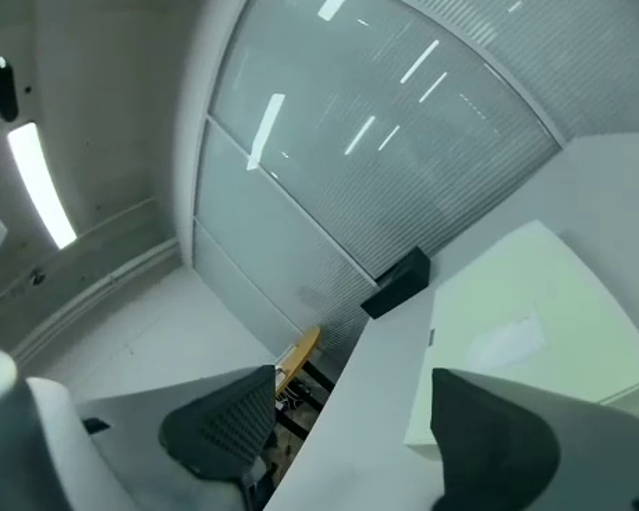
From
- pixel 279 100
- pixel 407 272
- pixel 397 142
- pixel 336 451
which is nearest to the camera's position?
pixel 336 451

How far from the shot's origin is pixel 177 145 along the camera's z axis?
5.260 ft

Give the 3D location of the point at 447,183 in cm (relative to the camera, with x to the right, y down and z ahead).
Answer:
(48.7, -28.8, 69.6)

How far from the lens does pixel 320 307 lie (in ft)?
4.95

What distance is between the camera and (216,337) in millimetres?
2464

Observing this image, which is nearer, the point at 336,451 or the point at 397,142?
the point at 336,451

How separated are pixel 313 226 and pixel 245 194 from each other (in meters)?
0.57

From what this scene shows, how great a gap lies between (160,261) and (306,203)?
239.9 cm

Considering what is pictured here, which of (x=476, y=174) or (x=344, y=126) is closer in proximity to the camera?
(x=476, y=174)

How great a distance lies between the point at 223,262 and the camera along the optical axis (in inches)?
81.45

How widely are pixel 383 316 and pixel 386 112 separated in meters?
0.78

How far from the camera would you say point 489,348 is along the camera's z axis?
17.2 cm

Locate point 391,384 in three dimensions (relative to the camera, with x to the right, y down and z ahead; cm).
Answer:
(13.5, 25.5, 35.4)

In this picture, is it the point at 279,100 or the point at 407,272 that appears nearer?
the point at 407,272

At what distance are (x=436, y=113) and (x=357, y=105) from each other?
322 mm

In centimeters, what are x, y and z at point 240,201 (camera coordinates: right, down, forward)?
(-57.1, -38.5, 146.9)

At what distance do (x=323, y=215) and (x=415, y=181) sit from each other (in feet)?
1.68

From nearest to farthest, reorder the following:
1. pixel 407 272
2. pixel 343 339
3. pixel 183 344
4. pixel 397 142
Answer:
pixel 407 272, pixel 397 142, pixel 343 339, pixel 183 344

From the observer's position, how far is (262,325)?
225.1 centimetres

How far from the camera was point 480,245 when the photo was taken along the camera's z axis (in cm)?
47.0

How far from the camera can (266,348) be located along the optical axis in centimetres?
259.3

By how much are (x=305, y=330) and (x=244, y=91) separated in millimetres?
1797

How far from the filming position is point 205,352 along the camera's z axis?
92.00 inches
